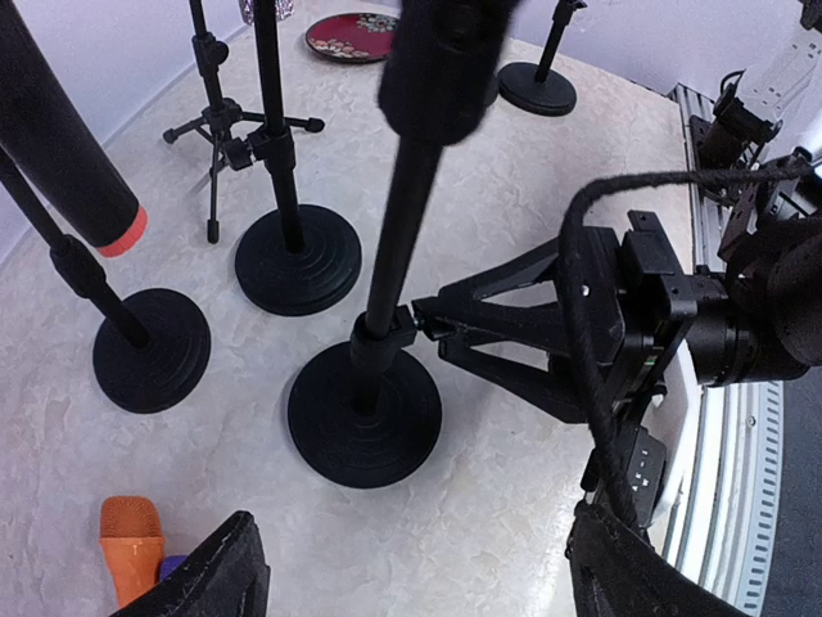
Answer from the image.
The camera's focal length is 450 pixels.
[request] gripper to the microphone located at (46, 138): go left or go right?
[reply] left
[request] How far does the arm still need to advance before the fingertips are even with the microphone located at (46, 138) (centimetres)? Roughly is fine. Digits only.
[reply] 8
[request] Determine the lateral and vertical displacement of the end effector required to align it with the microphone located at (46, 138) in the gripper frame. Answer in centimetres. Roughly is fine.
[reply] 14 left, 9 up
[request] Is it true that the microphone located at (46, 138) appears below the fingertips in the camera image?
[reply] no
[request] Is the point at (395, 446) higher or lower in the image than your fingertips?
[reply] higher
